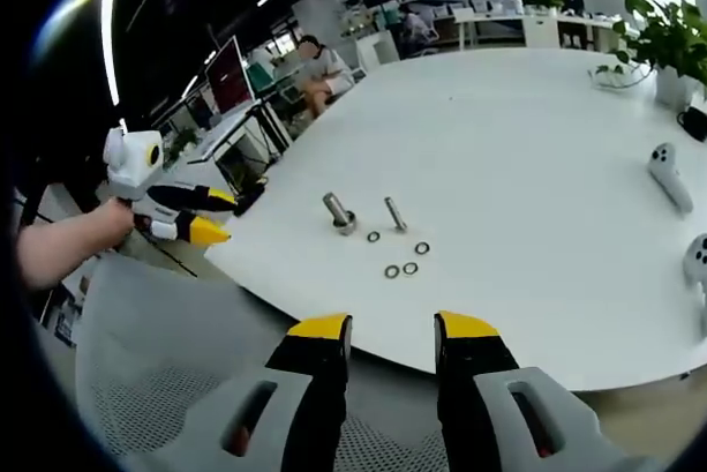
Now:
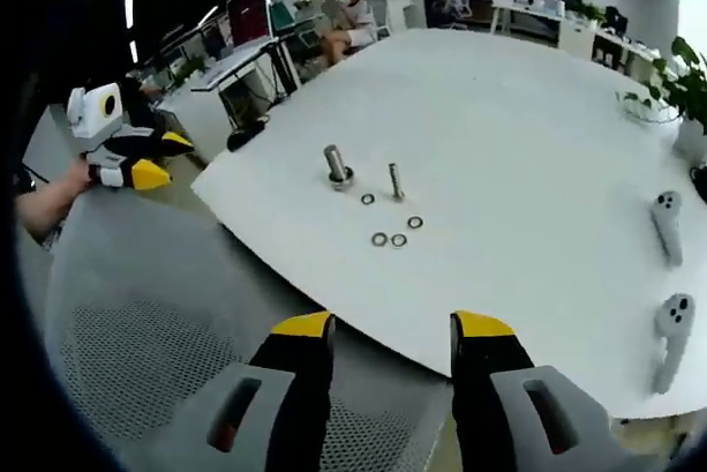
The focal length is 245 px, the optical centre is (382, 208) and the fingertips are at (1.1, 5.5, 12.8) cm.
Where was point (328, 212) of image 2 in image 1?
[338, 256]
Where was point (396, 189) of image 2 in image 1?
[397, 221]
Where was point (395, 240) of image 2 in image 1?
[406, 269]
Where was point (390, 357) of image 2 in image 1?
[424, 379]
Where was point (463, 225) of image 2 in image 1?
[467, 239]
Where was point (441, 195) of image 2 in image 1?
[441, 217]
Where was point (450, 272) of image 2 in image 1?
[465, 286]
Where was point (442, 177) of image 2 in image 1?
[438, 199]
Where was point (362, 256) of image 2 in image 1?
[379, 290]
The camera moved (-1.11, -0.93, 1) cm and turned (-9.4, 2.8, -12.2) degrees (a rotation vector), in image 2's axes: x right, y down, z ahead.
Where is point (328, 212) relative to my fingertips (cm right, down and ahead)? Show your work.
Match in image 1: (338, 256)
Lens distortion: small
With the camera's turn undone = (338, 256) rotated by (9.4, -2.8, 12.2) degrees = (321, 204)
Disparity in y = 204 - 212 = -8 px, too small to triangulate
Estimated depth ≈ 32.9 cm
Right of the camera ≈ -7.4 cm
Down from the camera ≈ 0.6 cm
From the fingertips = (right, down, depth) - fingertips = (-7.4, 0.6, 32.9) - (1.1, 5.5, 12.8) = (-8.5, -4.9, 20.1) cm
Is that point where the fingertips would close? no
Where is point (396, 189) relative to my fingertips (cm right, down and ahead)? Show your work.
Match in image 1: (397, 221)
Lens distortion: too large to triangulate
Estimated depth ≈ 31.0 cm
Right of the camera = (x - centre x) * depth / focal length = (396 - 382) * 31.0 / 245 = 1.8 cm
Down from the camera = (y - centre y) * depth / focal length = (189 - 208) * 31.0 / 245 = -2.4 cm
From the fingertips = (right, down, depth) - fingertips = (1.8, -2.4, 31.0) - (1.1, 5.5, 12.8) = (0.7, -7.9, 18.2) cm
Is that point where the fingertips would close? no
